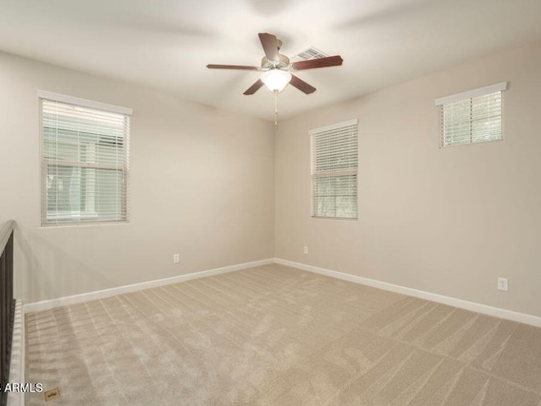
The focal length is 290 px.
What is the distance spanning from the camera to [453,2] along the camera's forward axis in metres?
2.07

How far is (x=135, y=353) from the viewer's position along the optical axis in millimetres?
2195

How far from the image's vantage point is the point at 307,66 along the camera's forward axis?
7.98 ft

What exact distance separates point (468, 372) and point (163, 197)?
367 centimetres

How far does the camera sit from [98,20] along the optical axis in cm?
235

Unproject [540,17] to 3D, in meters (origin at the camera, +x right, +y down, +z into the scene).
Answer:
(2.16, -1.48, 2.24)

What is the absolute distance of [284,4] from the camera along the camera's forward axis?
2.12 meters

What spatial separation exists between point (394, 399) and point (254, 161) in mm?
3953

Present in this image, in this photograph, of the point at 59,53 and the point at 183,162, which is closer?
the point at 59,53

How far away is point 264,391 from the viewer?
176cm

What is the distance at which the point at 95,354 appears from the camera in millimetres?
2176

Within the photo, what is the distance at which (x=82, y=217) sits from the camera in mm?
3354

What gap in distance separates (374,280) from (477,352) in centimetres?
169

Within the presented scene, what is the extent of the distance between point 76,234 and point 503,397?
400 cm

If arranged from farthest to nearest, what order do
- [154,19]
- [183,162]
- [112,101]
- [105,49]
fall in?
[183,162] → [112,101] → [105,49] → [154,19]

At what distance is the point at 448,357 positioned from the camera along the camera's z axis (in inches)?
82.3

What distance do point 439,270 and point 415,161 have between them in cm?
130

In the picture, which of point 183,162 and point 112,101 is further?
point 183,162

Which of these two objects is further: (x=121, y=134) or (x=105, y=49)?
(x=121, y=134)

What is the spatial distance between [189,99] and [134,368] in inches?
133

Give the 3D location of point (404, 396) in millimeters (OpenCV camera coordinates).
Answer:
(805, 1157, 1696)

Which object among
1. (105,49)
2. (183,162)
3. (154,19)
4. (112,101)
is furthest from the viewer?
(183,162)

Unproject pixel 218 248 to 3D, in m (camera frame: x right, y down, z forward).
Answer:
(-0.82, 0.72, 4.52)
